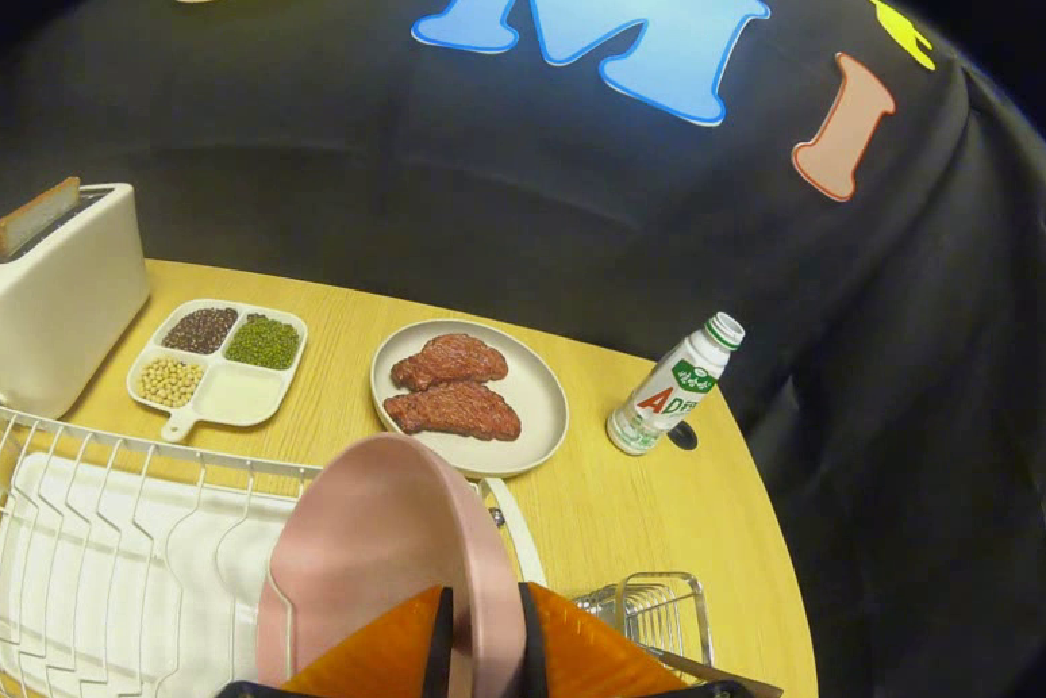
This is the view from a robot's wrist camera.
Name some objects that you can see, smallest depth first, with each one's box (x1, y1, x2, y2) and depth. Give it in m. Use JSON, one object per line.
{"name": "white divided tray", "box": [127, 299, 308, 442], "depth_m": 0.340}
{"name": "metal wire basket", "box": [574, 571, 714, 666], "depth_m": 0.347}
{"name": "white bottle", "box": [607, 312, 745, 455], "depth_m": 0.385}
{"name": "brown fried meat", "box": [384, 380, 520, 441], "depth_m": 0.413}
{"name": "brown fried meat", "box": [391, 333, 508, 391], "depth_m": 0.452}
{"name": "round white plate", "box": [370, 319, 569, 478], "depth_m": 0.479}

